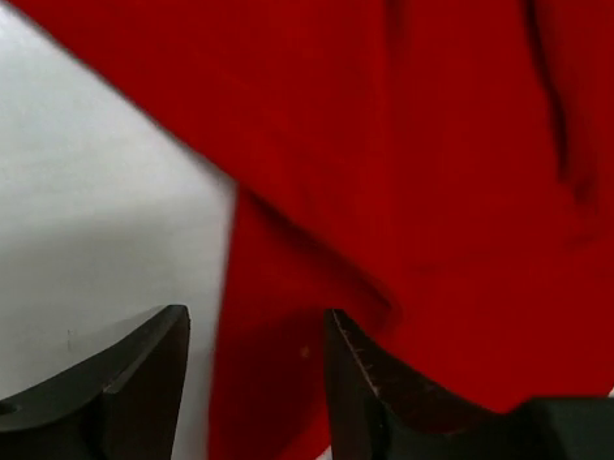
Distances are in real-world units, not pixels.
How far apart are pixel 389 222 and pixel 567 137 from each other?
8.6 centimetres

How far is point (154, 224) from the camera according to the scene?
14.2cm

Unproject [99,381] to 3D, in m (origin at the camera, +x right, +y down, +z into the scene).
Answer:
(-0.037, 0.027, 0.087)

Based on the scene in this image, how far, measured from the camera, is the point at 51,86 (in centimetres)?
12.5

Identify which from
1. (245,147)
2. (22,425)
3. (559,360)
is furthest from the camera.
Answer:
(559,360)

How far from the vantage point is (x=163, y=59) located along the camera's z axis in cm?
13.5

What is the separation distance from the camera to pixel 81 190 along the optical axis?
0.432 ft

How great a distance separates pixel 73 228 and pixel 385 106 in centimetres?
9.8

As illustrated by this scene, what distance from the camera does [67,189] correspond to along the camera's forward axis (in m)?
0.130

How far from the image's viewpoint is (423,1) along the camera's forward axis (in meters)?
0.163

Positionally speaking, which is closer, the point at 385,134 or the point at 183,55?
the point at 183,55

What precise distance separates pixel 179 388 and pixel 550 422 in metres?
0.115

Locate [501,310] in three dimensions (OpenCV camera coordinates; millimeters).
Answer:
(77, 32, 208)

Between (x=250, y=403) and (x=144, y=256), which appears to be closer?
(x=144, y=256)

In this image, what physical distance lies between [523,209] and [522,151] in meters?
0.021

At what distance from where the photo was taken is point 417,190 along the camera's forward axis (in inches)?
6.94

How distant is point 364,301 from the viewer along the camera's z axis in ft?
0.578

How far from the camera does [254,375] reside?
0.164 metres

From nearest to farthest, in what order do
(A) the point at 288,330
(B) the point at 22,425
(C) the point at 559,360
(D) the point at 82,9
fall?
(B) the point at 22,425
(D) the point at 82,9
(A) the point at 288,330
(C) the point at 559,360

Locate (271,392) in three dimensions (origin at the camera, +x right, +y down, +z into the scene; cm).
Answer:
(-1.2, 5.4, 16.7)

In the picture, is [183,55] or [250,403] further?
[250,403]

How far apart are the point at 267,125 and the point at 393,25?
50 mm

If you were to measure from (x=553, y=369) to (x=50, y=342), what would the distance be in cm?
20.7
